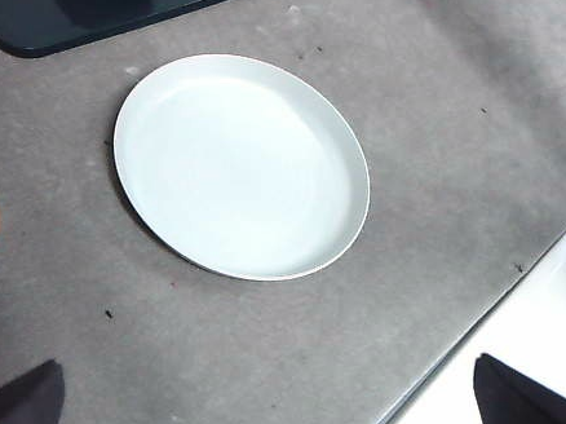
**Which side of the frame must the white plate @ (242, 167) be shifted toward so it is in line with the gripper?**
right

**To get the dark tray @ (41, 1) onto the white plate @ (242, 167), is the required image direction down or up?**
down

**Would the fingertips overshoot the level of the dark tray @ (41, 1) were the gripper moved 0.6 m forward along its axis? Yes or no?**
Yes.

